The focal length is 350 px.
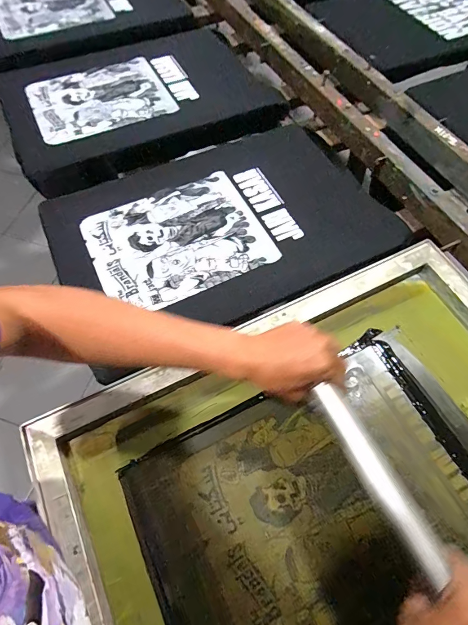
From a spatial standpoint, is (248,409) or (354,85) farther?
(354,85)

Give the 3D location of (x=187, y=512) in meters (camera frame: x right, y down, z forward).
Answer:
(-0.060, 0.259, 0.457)

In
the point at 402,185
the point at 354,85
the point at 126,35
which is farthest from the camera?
the point at 126,35

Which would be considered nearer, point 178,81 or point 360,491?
point 360,491

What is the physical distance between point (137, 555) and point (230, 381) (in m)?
0.25

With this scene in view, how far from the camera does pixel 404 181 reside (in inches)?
28.09

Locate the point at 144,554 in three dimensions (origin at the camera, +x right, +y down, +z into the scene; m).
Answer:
(-0.112, 0.302, 0.441)

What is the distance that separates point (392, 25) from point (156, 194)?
1.02 m

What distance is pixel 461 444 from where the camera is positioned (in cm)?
49.9

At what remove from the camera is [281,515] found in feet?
1.50

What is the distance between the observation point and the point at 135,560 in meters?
0.44

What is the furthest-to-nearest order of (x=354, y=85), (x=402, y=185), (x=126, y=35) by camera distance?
(x=126, y=35)
(x=354, y=85)
(x=402, y=185)

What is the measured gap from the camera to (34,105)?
0.86m

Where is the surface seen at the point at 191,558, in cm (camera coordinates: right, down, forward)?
(-5.3, 30.4, 43.7)

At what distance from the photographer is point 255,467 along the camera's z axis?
48.6 centimetres

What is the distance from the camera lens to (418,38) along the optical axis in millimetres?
1059

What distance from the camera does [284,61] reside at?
92.5 centimetres

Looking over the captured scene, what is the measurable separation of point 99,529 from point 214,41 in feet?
4.04

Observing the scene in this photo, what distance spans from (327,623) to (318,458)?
0.582ft

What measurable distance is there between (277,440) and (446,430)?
0.25 meters

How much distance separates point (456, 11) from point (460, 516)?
1.42 meters

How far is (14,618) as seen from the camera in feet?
0.78

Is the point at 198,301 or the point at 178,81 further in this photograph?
the point at 178,81
